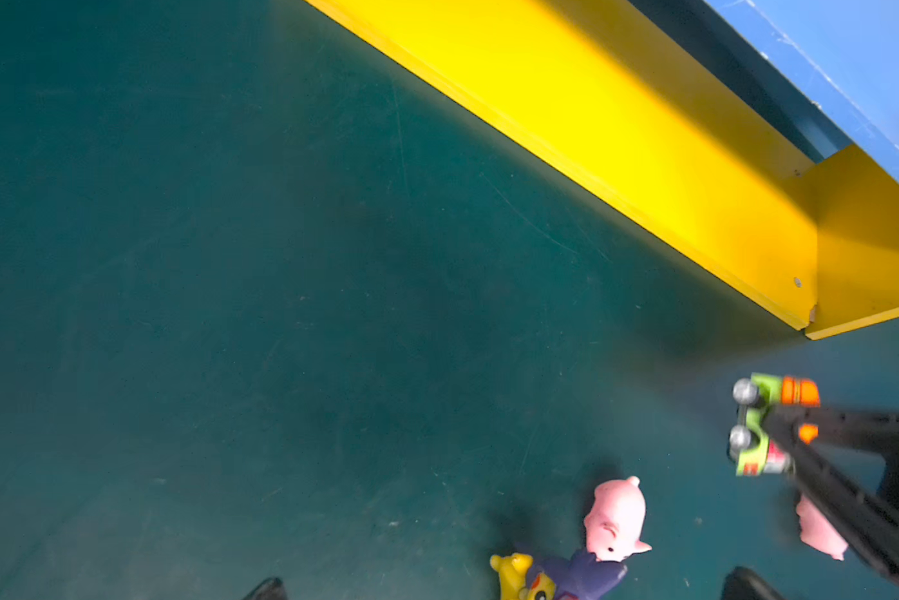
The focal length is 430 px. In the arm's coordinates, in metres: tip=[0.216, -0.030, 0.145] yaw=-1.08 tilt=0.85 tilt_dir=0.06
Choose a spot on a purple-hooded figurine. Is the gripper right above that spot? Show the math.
Purple-hooded figurine: pixel (568, 588)
Going straight down, the gripper lands at: (377, 536)
Gap right in the picture ≈ 0.076 m
Gap up in the picture ≈ -0.020 m
Picture right, in the arm's axes = (cos(yaw), sin(yaw)) = (cos(-1.08), sin(-1.08)) = (0.471, -0.882)
Picture up, in the arm's axes = (-sin(yaw), cos(yaw)) = (0.882, 0.471)
Move = gap right × picture right + gap up × picture up = 0.076 × (0.471, -0.882) + (-0.020) × (0.882, 0.471) = (0.018, -0.076) m
New position = tip + move = (0.216, -0.030) + (0.018, -0.076) = (0.234, -0.106) m
Length of the move = √(0.018² + (-0.076)²) = 0.078 m
Lined up (within 0.02 m)? 0.078 ≥ 0.02, so no
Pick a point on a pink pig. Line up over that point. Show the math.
Pink pig: pixel (615, 518)
Going straight down, the gripper lands at: (377, 536)
Gap right in the picture ≈ 0.128 m
Gap up in the picture ≈ 0.003 m
Picture right, in the arm's axes = (cos(yaw), sin(yaw)) = (cos(-1.08), sin(-1.08)) = (0.471, -0.882)
Picture up, in the arm's axes = (-sin(yaw), cos(yaw)) = (0.882, 0.471)
Move = gap right × picture right + gap up × picture up = 0.128 × (0.471, -0.882) + 0.003 × (0.882, 0.471) = (0.063, -0.111) m
New position = tip + move = (0.216, -0.030) + (0.063, -0.111) = (0.279, -0.141) m
Length of the move = √(0.063² + (-0.111)²) = 0.128 m
Lined up before moving (within 0.02 m)? 0.128 ≥ 0.02, so no
